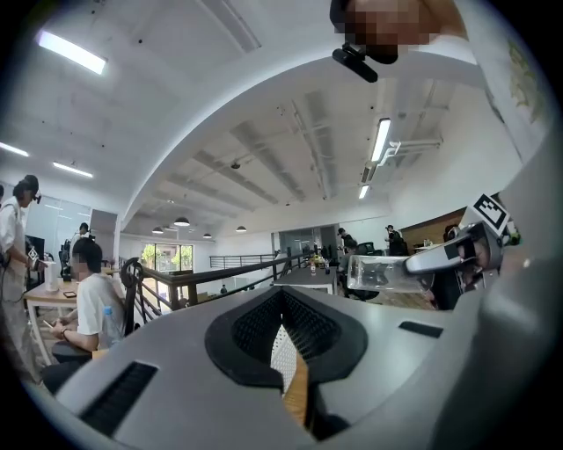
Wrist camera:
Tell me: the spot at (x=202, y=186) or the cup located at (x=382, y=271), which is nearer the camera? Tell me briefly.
That would be the cup located at (x=382, y=271).
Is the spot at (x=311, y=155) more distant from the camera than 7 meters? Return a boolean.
False
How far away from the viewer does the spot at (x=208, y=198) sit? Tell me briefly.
The camera is 4.96 meters from the spot at (x=208, y=198).
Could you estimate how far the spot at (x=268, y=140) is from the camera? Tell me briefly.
That's 2.77 meters.
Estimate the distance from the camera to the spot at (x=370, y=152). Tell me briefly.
Somewhere near 2.88 meters.
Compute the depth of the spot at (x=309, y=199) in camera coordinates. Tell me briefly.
Approximately 6.11 meters.
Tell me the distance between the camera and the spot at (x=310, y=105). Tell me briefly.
That's 1.82 meters.
